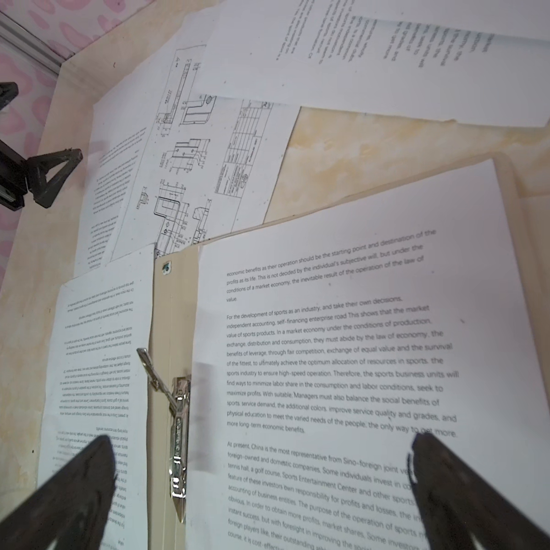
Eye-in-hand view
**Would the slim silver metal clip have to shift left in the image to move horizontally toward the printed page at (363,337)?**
no

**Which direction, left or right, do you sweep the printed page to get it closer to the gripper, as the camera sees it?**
left

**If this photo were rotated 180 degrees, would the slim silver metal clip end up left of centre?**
no

